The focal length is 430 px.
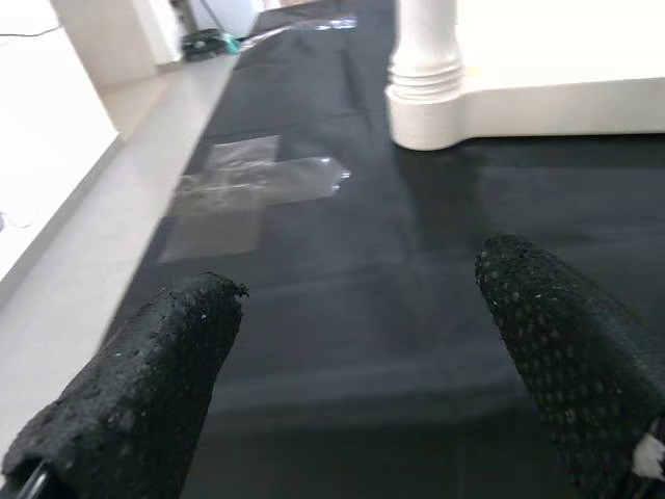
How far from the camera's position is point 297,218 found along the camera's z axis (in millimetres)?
260

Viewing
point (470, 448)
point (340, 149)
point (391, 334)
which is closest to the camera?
point (470, 448)

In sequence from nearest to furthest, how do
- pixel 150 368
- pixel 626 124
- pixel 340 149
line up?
1. pixel 150 368
2. pixel 626 124
3. pixel 340 149

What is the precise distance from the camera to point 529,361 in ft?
0.264

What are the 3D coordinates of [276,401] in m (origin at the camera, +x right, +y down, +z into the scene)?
(-0.023, 0.063, 0.175)

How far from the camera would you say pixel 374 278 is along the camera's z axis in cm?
21.1

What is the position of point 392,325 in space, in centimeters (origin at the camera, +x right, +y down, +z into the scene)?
(2.6, 3.4, 18.8)

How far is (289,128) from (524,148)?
0.187m

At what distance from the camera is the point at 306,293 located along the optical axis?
21.1 cm

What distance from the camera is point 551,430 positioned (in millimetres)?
75

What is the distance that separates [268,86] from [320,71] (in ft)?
0.194

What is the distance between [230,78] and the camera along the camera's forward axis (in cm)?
49.3

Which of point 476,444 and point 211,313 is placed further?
point 476,444

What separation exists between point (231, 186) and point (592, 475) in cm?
27.3

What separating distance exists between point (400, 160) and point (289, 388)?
0.175 m

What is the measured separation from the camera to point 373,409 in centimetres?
16.7

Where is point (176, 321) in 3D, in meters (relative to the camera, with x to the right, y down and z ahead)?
(-0.027, 0.013, 0.074)

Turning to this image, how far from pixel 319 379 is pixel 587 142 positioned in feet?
0.741

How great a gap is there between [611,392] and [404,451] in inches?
4.47

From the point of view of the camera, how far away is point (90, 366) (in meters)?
0.064

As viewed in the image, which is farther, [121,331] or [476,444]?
[476,444]

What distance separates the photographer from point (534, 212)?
0.226 metres

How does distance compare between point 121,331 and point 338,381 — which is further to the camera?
point 338,381
